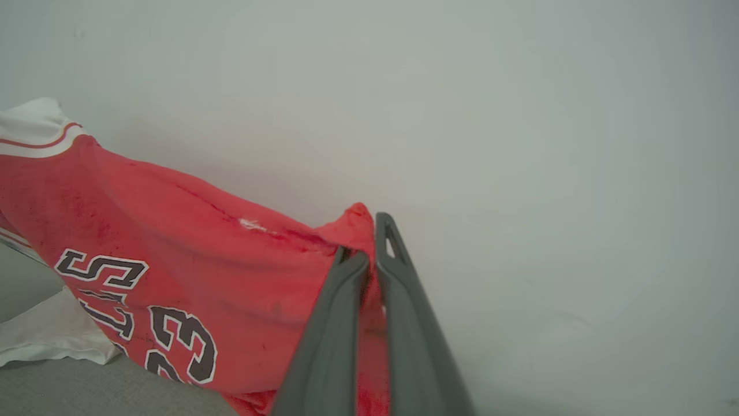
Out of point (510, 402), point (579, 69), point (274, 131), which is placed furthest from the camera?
point (510, 402)

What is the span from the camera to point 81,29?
0.839 ft

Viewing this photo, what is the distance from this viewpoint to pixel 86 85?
28.4 centimetres

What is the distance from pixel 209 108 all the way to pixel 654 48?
0.350 m

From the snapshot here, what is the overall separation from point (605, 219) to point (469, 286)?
0.419 ft

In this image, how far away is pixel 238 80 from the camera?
0.788ft

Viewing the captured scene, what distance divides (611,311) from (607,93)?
19.7cm

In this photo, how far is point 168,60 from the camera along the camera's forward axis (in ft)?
0.813

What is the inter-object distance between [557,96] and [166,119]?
1.130 ft

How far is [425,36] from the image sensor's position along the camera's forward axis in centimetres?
19.7

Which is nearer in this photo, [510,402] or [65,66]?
[65,66]

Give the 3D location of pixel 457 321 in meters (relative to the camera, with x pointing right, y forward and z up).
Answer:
(0.097, 0.304, -0.127)

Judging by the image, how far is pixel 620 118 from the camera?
0.607 feet

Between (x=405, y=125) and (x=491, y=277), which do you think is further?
(x=491, y=277)

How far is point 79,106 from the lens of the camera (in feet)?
0.982

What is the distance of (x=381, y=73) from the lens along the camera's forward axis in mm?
210

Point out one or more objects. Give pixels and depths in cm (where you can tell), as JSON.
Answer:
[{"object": "garment", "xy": [174, 231]}, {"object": "plain pale backdrop", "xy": [519, 145], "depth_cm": 20.9}, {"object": "grey desk", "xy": [86, 387]}]

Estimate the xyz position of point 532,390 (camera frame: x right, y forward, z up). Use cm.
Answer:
(19.6, 32.4, -22.1)
